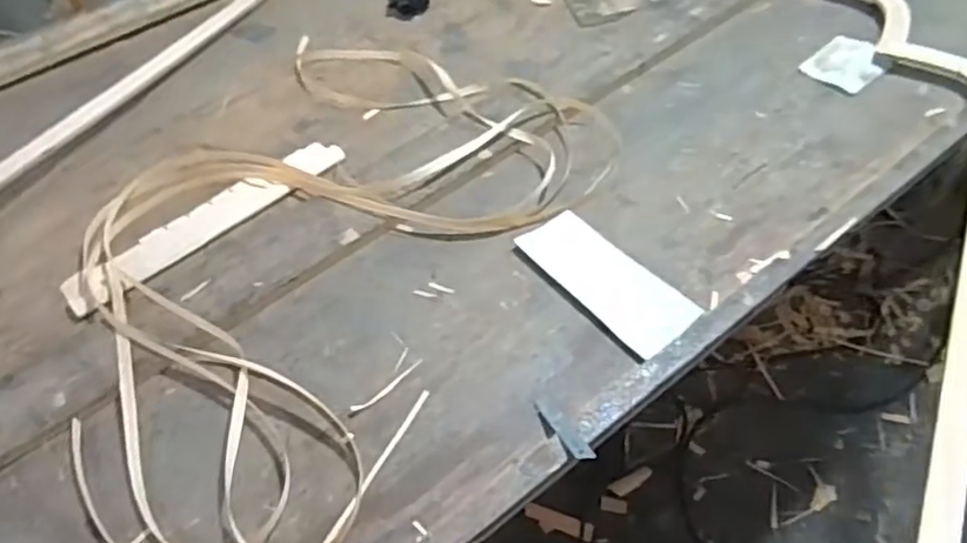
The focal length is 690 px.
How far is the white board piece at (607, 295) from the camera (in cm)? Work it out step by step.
Edge pixels: (540, 226), (676, 339)
Actual span: about 21.6 cm
Apparent span = sqrt((676 - 540)^2 + (339 - 226)^2) = 177 px
Distance = focal length * actual span / apparent span = 690 * 21.6 / 177 = 84.2 cm
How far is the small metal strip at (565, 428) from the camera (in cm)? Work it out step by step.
Edge pixels: (536, 402), (595, 460)
Actual span: about 8.6 cm
Apparent span = sqrt((595 - 536)^2 + (460 - 402)^2) = 83 px
Distance = focal length * actual span / apparent span = 690 * 8.6 / 83 = 71.5 cm
